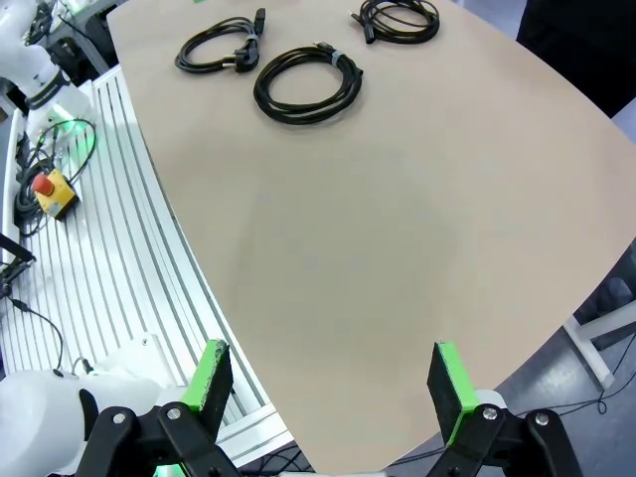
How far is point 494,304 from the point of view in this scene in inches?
12.71

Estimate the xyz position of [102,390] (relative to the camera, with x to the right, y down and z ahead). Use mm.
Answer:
(-255, 168, 344)

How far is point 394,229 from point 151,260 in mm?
413

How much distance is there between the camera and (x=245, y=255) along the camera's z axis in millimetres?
378

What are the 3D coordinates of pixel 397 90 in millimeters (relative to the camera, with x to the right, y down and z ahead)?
(103, -211, 447)

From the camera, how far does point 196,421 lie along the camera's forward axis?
85 millimetres

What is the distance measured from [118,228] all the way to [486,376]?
63.4 cm

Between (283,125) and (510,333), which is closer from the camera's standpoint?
(510,333)

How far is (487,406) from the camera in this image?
0.091 meters

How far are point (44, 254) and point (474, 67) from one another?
885mm

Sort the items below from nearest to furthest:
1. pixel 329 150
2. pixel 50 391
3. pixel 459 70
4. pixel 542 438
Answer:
pixel 542 438
pixel 50 391
pixel 329 150
pixel 459 70

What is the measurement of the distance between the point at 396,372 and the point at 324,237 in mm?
155

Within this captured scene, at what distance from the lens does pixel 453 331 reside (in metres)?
0.319

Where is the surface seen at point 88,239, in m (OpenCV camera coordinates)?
(-0.455, -0.014, 0.604)

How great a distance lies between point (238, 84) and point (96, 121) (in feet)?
1.704

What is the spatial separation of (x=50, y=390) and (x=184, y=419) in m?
0.290

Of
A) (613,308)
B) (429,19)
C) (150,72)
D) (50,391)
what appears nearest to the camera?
(50,391)

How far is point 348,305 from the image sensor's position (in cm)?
34.3

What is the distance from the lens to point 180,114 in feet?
1.597

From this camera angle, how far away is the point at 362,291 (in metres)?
0.347

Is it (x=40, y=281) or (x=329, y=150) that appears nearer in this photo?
(x=329, y=150)

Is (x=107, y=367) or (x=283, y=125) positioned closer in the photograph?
(x=283, y=125)

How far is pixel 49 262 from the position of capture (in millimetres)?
600
